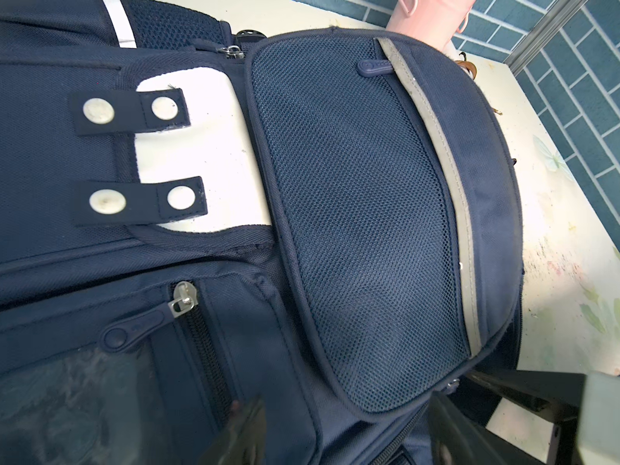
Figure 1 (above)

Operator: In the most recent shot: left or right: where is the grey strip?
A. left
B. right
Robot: B
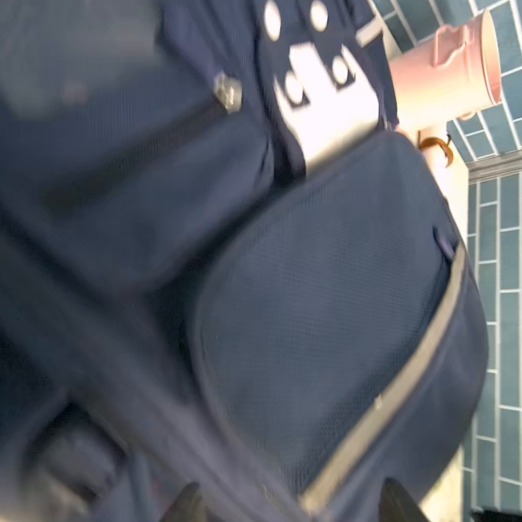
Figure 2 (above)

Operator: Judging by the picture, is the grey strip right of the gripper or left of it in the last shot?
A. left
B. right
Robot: B
